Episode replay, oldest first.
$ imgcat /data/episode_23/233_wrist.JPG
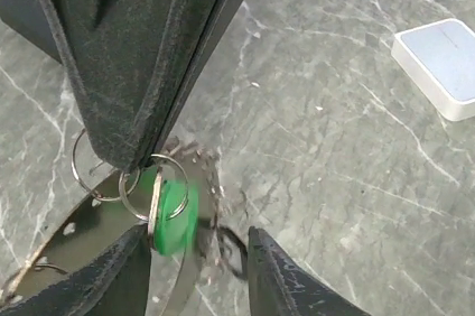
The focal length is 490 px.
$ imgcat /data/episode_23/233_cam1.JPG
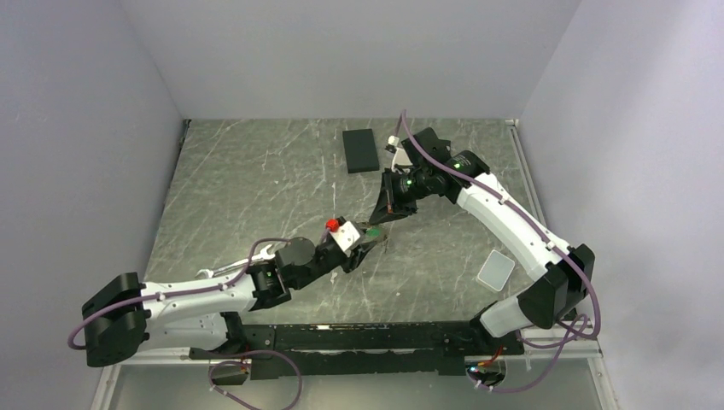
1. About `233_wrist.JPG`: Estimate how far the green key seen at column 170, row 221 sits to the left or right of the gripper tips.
left: 0.8 cm
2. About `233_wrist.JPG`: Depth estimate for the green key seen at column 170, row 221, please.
14.3 cm
